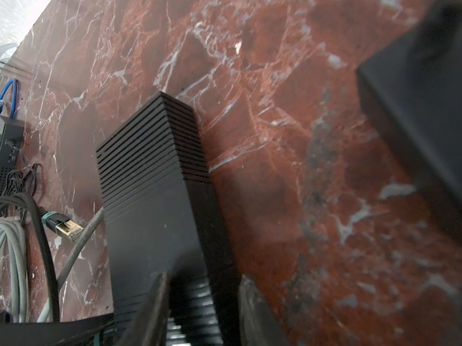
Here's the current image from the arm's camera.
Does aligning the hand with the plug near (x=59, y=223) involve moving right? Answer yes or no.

No.

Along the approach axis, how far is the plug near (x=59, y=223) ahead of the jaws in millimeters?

95 millimetres.

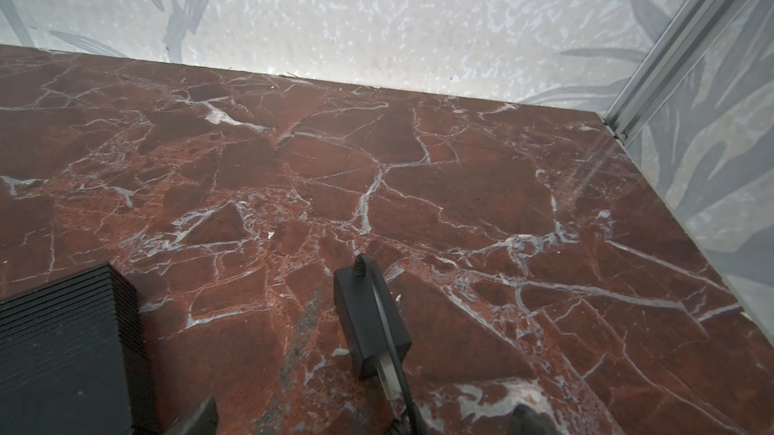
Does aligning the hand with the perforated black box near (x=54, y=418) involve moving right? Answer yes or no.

No.

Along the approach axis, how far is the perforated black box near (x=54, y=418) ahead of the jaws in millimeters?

18 millimetres.

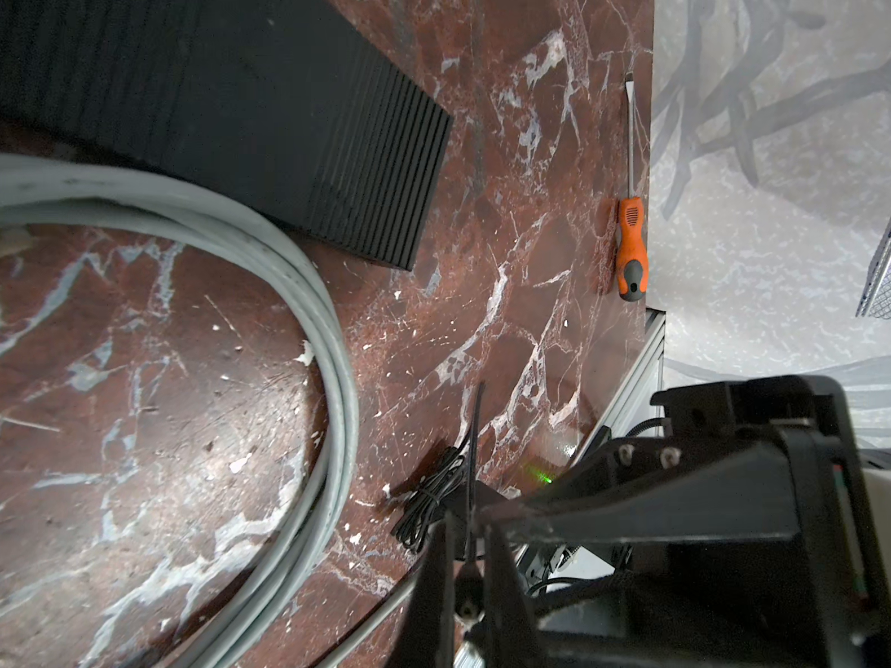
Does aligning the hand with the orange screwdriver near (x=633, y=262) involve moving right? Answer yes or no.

Yes.

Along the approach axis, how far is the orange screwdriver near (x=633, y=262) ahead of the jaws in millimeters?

309 millimetres.

